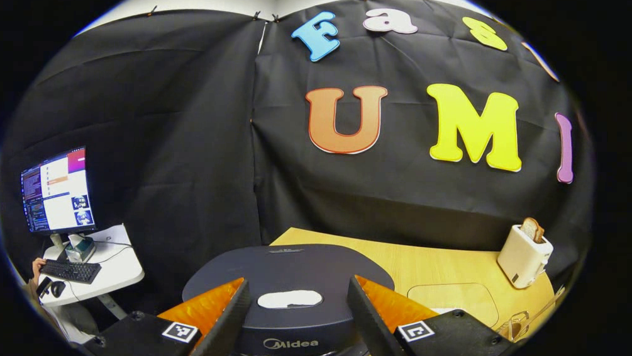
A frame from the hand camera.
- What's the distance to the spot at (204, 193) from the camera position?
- Its depth is about 737 millimetres.
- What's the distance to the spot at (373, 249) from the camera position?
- Its depth is about 592 millimetres.
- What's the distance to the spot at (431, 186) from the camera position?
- Its depth is about 542 millimetres.
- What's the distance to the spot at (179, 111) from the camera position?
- Its depth is about 629 millimetres.
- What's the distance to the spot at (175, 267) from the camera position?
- Its depth is about 662 millimetres.
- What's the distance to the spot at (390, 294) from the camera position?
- Its depth is about 104 millimetres.
